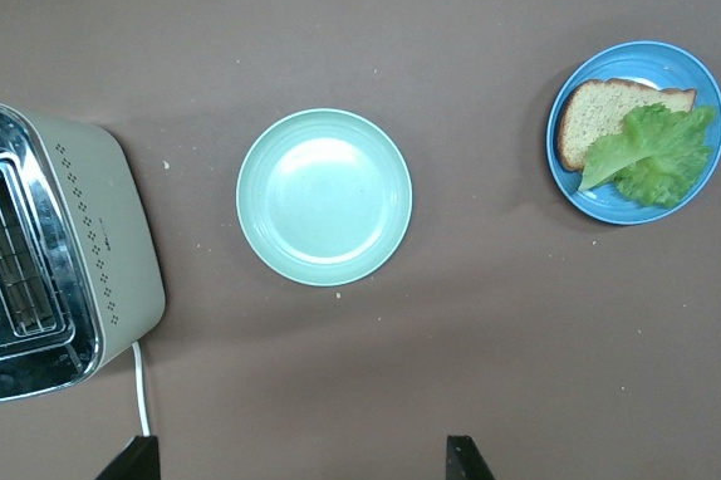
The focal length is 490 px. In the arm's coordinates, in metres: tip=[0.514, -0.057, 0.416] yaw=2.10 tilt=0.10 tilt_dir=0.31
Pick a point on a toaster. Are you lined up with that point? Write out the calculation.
Toaster: at (39, 190)
Going straight down, the gripper lands at: (335, 247)
Gap right in the image ~ -0.234 m
Gap up in the image ~ 0.079 m
Image right, in the arm's axes = (cos(yaw), sin(yaw)) = (cos(2.10), sin(2.10)) = (-0.505, 0.863)
Image up, in the arm's axes = (-sin(yaw), cos(yaw)) = (-0.863, -0.505)
Move = gap right * image right + gap up * image up = -0.234 * (-0.505, 0.863) + 0.079 * (-0.863, -0.505) = (0.050, -0.242) m
Target = tip + move = (0.514, -0.057) + (0.050, -0.242) = (0.564, -0.299) m
Length of the move = sqrt(0.050**2 + (-0.242)**2) = 0.247 m
Lined up (within 0.02 m)? 0.247 >= 0.02, so no
